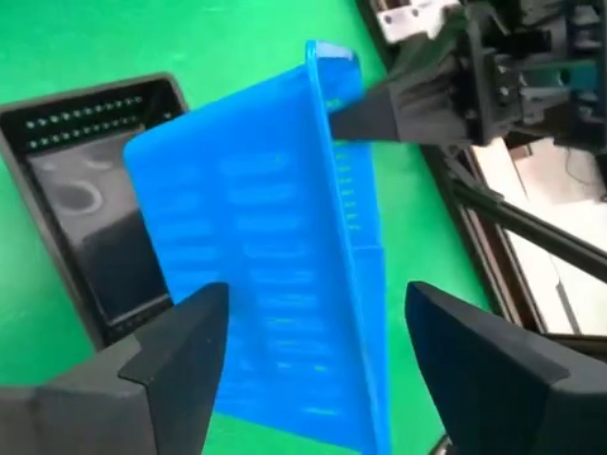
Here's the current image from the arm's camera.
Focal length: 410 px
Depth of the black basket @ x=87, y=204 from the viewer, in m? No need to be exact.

0.28 m

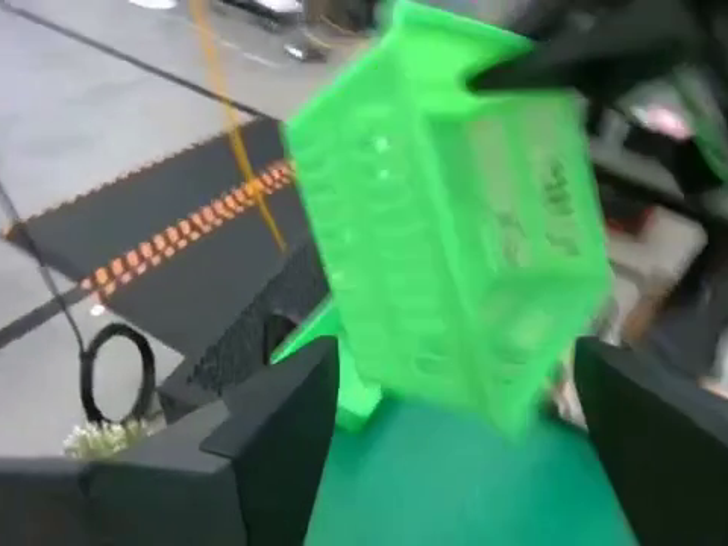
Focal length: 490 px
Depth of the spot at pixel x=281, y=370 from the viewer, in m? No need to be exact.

0.09 m

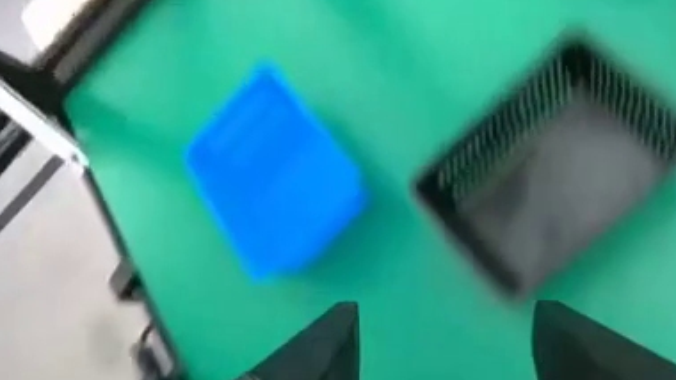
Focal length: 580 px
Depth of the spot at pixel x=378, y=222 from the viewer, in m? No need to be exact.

0.48 m

